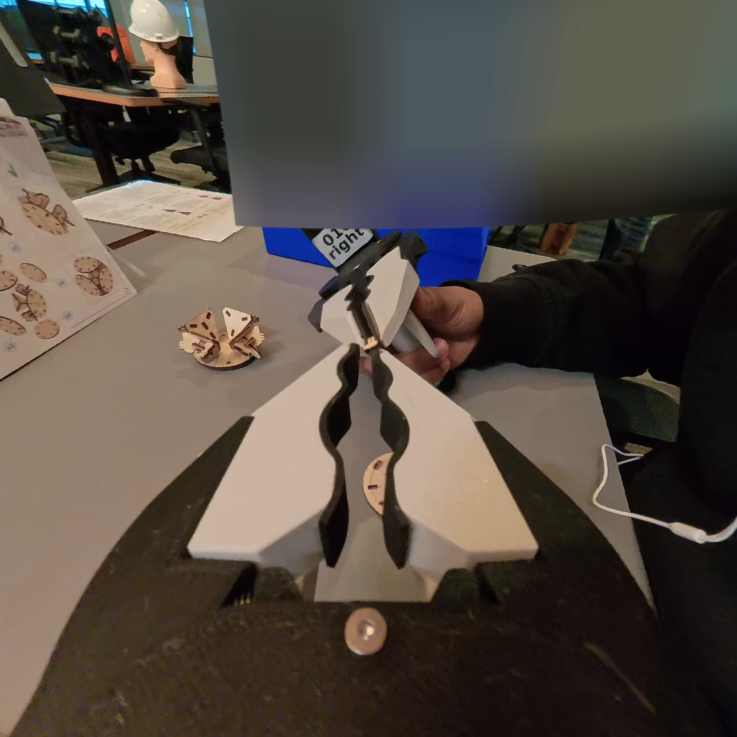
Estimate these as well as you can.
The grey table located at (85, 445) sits 9.3 inches from the camera.
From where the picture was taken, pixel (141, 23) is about 82.7 inches away.
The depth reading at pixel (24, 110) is 12.9 inches.
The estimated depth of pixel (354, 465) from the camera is 9.5 inches.
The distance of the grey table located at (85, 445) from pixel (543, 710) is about 11.2 inches.
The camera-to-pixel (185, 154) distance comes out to 80.2 inches.
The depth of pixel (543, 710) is 1.6 inches.
